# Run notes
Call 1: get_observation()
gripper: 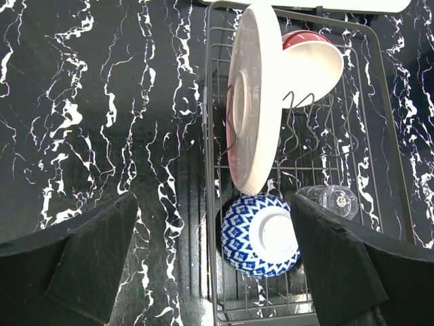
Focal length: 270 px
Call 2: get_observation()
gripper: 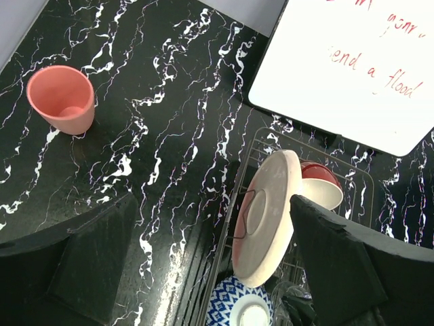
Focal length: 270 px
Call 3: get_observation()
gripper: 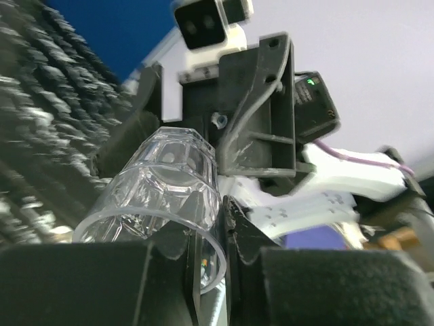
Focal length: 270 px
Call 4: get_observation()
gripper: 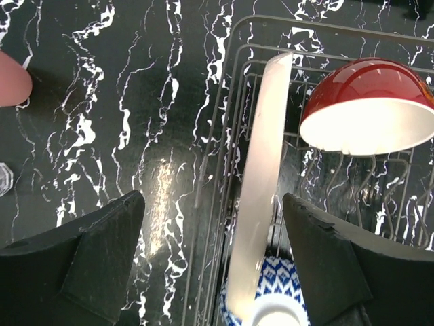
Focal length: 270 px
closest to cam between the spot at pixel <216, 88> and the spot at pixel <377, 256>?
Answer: the spot at pixel <377, 256>
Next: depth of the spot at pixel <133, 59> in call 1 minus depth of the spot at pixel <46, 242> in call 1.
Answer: around 33.1 centimeters
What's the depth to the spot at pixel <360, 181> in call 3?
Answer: around 38.6 centimeters
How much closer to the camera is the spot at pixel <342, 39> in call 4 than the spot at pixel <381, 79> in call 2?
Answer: 19.2 centimeters
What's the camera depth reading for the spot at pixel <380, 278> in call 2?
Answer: around 6.9 centimeters
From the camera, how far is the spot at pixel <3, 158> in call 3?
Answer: around 39.8 centimeters
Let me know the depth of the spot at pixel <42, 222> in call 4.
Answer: around 35.0 centimeters
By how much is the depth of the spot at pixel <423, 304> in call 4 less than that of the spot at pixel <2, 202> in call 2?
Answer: 33.5 centimeters
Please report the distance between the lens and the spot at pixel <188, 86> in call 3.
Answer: around 24.7 centimeters
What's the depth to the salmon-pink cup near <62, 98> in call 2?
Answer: around 41.1 centimeters
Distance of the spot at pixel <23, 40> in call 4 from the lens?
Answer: around 34.0 centimeters
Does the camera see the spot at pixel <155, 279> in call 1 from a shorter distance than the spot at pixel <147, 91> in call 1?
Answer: yes
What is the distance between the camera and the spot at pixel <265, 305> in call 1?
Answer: around 37.3 centimeters
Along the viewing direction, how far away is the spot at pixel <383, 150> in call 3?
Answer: around 45.4 centimeters
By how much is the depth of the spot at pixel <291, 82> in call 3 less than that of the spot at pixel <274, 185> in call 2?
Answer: 16.8 centimeters
